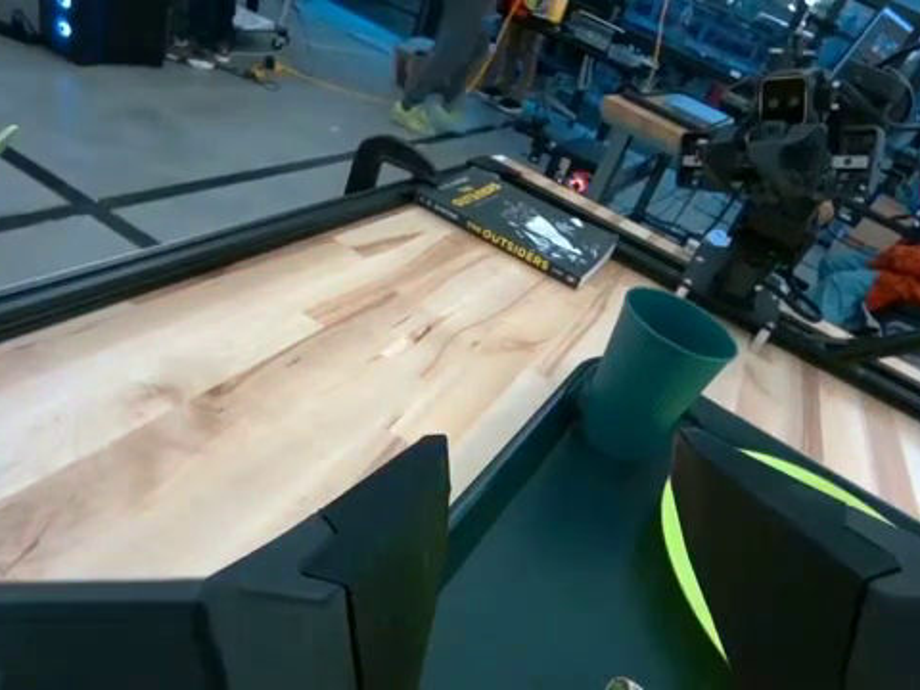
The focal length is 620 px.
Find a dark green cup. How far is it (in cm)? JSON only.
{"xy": [673, 347], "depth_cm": 37.7}
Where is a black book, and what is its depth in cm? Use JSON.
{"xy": [528, 227], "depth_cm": 71.4}
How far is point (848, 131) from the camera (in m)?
0.58
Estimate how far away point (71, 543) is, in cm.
26.2
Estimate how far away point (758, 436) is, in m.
0.51
